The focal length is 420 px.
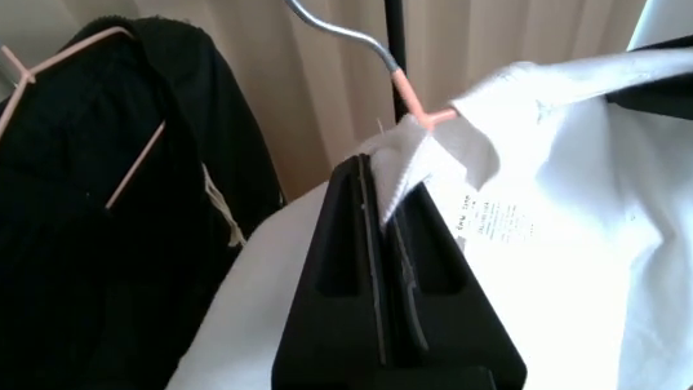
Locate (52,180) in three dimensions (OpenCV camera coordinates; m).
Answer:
(-0.247, -0.013, 0.344)

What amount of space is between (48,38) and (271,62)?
11.65 inches

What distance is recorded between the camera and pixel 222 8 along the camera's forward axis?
0.57 m

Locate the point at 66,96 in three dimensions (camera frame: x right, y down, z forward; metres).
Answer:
(-0.240, -0.085, 0.351)

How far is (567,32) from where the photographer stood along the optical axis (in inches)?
34.33

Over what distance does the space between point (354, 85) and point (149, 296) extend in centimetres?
51.3

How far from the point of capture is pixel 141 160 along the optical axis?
43.1 cm

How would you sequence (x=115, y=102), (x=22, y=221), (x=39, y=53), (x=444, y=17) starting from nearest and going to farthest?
(x=22, y=221), (x=115, y=102), (x=39, y=53), (x=444, y=17)

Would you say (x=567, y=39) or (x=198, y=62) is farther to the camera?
(x=567, y=39)

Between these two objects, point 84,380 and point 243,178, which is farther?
point 243,178

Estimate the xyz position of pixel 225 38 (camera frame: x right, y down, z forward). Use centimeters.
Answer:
(-17.9, -23.0, 60.5)

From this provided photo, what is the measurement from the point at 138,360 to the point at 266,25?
1.559ft

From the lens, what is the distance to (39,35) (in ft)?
1.64

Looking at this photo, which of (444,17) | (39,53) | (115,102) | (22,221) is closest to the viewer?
(22,221)

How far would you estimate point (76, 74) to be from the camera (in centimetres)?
35.6

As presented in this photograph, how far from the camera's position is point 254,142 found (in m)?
0.60

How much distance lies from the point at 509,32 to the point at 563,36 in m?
0.15

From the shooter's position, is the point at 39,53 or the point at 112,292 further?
the point at 39,53

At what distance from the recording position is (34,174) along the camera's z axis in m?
0.32

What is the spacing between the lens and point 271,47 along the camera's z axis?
2.117 ft

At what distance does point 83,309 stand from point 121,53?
23.8cm

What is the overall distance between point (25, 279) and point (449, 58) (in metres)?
0.74

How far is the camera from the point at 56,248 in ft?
1.05
